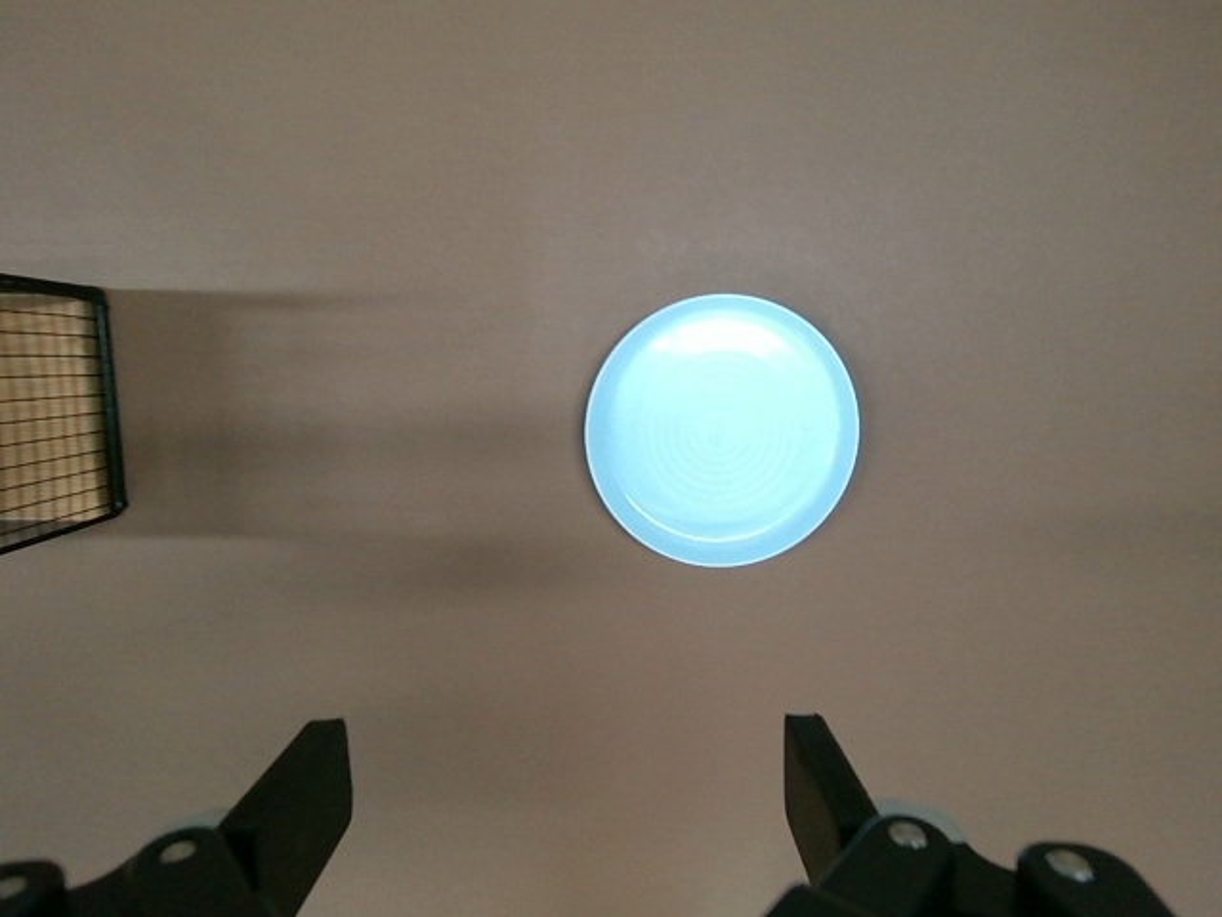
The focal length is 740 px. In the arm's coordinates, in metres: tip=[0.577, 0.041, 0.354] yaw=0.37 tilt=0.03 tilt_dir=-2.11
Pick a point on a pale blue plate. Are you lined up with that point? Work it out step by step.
Pale blue plate: pixel (722, 428)
Going straight down, the gripper lands at: (609, 477)
Error right in the image ≈ 0.078 m
Error up in the image ≈ 0.033 m
Image right, in the arm's axes = (cos(yaw), sin(yaw)) = (cos(0.37), sin(0.37)) = (0.932, 0.362)
Image up, in the arm's axes = (-sin(yaw), cos(yaw)) = (-0.362, 0.932)
Move = error right × image right + error up × image up = 0.078 × (0.932, 0.362) + 0.033 × (-0.362, 0.932) = (0.061, 0.059) m
Goal = tip + move = (0.577, 0.041) + (0.061, 0.059) = (0.638, 0.100) m
Length of the move = √(0.061² + 0.059²) = 0.085 m
Lined up (within 0.02 m)? 0.085 ≥ 0.02, so no
